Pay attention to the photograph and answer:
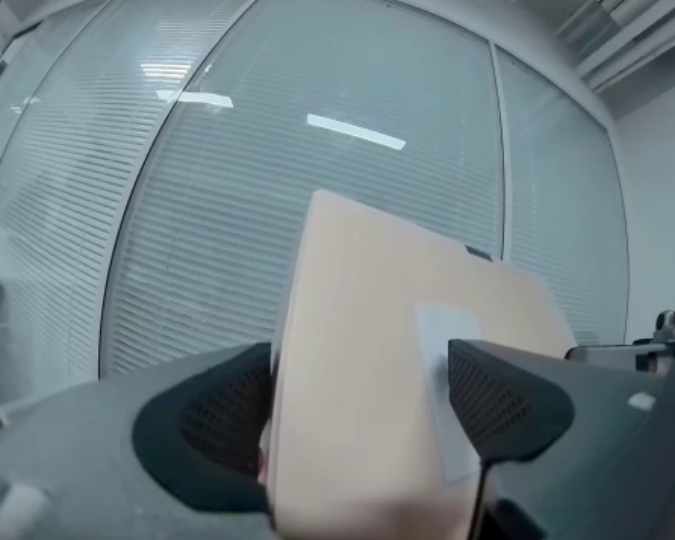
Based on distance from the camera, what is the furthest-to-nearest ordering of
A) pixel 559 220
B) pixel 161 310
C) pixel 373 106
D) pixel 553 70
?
pixel 553 70
pixel 559 220
pixel 373 106
pixel 161 310

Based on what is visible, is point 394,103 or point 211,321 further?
point 394,103

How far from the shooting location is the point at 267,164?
0.540m

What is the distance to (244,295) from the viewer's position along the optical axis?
531 millimetres

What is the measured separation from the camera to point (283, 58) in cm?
54.7

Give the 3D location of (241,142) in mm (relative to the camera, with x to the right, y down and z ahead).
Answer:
(-265, -329, 535)

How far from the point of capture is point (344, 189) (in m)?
0.557

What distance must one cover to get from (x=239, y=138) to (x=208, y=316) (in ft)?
1.513

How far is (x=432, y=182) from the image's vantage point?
580mm

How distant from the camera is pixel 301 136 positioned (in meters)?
0.550

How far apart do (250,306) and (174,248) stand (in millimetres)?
240

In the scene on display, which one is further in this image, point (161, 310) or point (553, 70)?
point (553, 70)

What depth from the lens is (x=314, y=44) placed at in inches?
21.97

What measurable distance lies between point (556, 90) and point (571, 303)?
3.895 ft

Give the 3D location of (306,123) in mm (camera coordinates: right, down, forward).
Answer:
(-96, -400, 551)

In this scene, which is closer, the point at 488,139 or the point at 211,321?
the point at 211,321

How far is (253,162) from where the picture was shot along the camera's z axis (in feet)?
1.762

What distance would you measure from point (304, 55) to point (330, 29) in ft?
0.628

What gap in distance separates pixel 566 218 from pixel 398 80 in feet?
2.790

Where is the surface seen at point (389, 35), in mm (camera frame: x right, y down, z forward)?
(175, -897, 587)

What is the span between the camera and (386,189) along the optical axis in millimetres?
567

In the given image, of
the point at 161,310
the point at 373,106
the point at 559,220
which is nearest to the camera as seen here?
the point at 161,310

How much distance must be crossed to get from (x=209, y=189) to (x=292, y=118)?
0.295 meters
